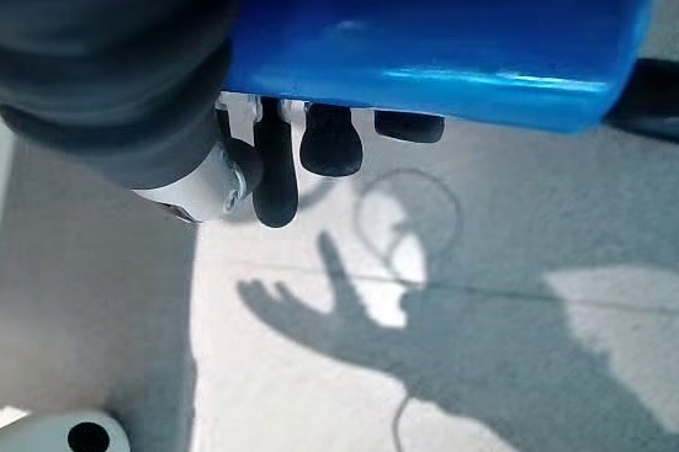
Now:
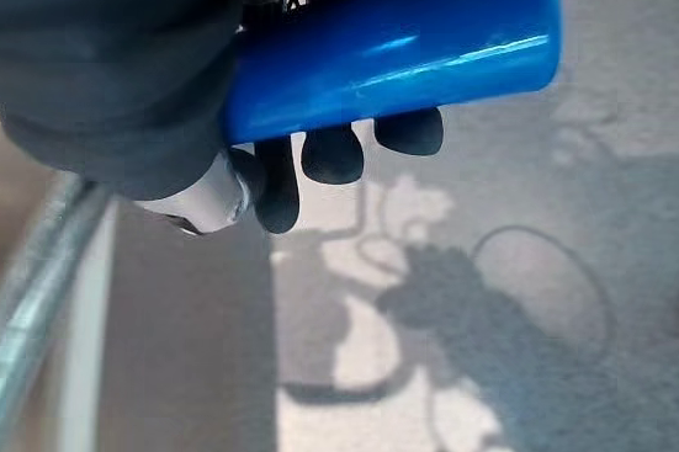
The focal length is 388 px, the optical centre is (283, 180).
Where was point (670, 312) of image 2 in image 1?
hidden
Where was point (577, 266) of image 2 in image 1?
hidden
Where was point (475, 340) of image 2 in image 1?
hidden
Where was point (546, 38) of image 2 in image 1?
moved
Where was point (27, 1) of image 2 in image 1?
on the gripper
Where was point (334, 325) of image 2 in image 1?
hidden
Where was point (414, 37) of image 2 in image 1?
moved
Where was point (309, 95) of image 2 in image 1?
moved
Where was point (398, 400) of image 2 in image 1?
hidden
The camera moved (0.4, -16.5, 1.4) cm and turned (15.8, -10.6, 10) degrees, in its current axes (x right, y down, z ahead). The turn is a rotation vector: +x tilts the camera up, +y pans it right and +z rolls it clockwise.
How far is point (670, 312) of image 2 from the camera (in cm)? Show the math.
In image 1: hidden, so can't triangulate
Depth by eye ≈ 36.4 cm
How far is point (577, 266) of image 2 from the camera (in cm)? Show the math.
In image 1: hidden, so can't triangulate
Depth by eye ≈ 40.1 cm
